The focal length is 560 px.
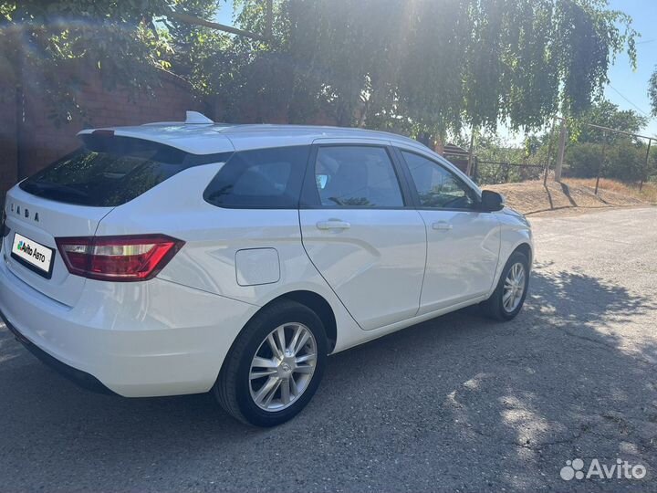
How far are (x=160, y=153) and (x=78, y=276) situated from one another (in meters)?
0.77

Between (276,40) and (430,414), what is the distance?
707 cm

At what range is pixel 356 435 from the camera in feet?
10.7

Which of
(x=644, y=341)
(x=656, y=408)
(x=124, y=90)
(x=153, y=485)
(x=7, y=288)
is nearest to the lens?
(x=153, y=485)

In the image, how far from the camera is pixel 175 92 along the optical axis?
976 centimetres

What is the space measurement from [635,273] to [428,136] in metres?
4.06

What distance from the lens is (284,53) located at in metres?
8.77

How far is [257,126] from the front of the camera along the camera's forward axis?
3754mm

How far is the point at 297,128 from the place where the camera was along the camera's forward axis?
149 inches

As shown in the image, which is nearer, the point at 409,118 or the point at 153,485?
the point at 153,485

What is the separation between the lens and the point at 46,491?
2635mm

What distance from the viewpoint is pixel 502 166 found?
21.8 metres

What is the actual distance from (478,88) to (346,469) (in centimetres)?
717

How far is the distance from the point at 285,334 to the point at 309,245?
1.79 ft

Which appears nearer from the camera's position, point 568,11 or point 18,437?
point 18,437

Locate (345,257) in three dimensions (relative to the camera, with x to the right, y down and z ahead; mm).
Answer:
(105, 71, 3502)

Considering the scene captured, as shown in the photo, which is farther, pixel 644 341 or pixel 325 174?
pixel 644 341

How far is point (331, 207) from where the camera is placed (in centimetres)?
350

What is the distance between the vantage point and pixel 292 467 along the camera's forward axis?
292cm

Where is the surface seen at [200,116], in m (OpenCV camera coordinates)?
(-0.96, -0.98, 4.22)

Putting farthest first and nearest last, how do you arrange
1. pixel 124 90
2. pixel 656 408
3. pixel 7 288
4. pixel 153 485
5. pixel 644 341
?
pixel 124 90 > pixel 644 341 > pixel 656 408 > pixel 7 288 > pixel 153 485

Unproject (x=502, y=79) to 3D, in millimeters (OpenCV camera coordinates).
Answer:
(2734, -2619, 8828)

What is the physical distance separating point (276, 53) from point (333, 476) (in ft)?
23.8
